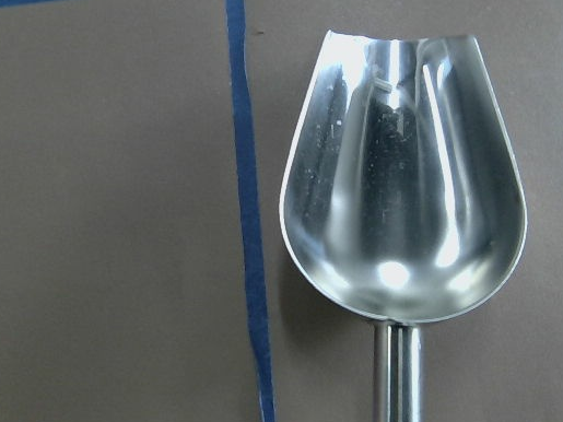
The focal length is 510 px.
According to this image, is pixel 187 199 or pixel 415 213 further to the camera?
pixel 187 199

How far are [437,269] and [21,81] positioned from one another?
23.5 cm

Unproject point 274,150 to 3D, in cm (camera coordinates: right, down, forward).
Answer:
(-0.3, -3.1, 25.8)

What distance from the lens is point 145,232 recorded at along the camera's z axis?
255 millimetres

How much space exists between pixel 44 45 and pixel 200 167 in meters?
0.11

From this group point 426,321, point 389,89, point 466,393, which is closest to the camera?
point 426,321

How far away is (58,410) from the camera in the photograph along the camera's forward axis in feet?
0.79

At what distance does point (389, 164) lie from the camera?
240mm

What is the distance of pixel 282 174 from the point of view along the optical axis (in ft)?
0.84

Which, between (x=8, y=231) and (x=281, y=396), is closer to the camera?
(x=281, y=396)

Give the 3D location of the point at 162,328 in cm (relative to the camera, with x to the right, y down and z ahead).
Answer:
(-5.8, 5.7, 24.5)

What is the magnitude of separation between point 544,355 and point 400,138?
0.401 ft

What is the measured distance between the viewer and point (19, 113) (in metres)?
0.27

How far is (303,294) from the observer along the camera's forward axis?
0.24 m

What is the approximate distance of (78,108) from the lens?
0.27 m

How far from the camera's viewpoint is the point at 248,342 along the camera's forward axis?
240 millimetres

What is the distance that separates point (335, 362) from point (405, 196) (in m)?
0.09

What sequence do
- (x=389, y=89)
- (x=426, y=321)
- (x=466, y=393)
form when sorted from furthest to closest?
1. (x=389, y=89)
2. (x=466, y=393)
3. (x=426, y=321)

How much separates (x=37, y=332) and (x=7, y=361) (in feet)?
0.06

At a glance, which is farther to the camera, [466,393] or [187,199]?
[187,199]

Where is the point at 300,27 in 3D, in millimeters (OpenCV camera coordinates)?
(10, -97, 270)

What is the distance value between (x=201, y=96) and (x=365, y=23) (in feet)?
0.31

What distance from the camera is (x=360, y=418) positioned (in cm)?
22.9
